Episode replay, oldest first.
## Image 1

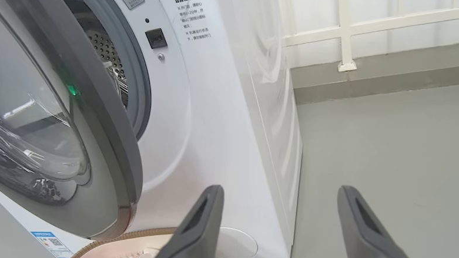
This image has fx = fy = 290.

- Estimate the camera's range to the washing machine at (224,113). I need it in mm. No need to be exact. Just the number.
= 426
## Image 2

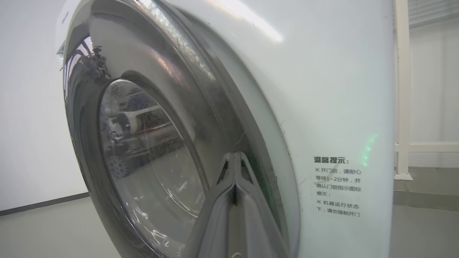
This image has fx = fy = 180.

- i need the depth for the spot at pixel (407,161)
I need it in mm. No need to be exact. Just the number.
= 848
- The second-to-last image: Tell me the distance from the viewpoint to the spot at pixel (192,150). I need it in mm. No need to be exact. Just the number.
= 475
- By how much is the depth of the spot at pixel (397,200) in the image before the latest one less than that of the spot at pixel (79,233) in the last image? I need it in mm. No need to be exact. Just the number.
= 397
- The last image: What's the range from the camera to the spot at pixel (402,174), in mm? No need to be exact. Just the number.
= 871
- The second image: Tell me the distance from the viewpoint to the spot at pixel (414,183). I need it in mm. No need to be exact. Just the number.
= 803
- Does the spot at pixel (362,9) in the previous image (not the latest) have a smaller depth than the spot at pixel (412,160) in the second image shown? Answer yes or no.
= No
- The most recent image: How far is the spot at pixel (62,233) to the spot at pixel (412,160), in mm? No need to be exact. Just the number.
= 2079
